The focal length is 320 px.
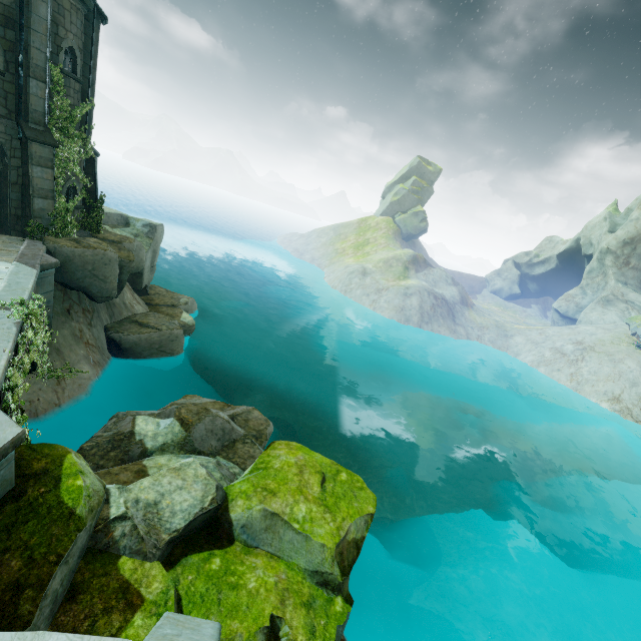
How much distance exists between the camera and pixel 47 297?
39.6 feet

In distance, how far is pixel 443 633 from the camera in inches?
383

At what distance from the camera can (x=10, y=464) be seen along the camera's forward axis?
5.20 m

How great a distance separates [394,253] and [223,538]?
48129mm

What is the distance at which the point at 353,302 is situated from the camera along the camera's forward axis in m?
43.1

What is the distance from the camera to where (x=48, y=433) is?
1152cm

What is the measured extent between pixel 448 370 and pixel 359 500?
99.9 feet

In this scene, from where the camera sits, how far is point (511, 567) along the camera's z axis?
1238cm

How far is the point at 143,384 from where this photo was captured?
16969 mm

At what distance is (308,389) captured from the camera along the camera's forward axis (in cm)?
3275

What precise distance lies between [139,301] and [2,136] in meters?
9.59

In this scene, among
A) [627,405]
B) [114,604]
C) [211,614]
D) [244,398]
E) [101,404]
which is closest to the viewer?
[114,604]

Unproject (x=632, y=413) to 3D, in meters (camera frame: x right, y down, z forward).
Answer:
(31.70, 9.41, 32.56)

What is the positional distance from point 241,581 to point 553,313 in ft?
204

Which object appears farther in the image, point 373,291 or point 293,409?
point 373,291

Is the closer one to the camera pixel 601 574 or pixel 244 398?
pixel 601 574

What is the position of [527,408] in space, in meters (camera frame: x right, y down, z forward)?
(20.91, 8.86, 32.41)

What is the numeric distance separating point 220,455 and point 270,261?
174 ft

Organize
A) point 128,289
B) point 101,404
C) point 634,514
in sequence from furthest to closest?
point 634,514 → point 128,289 → point 101,404

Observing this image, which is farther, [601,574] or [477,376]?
[477,376]

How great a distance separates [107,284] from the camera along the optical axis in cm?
1470

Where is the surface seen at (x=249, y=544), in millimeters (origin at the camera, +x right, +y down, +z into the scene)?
(-1629, 5165, 7395)

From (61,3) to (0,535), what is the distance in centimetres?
1758
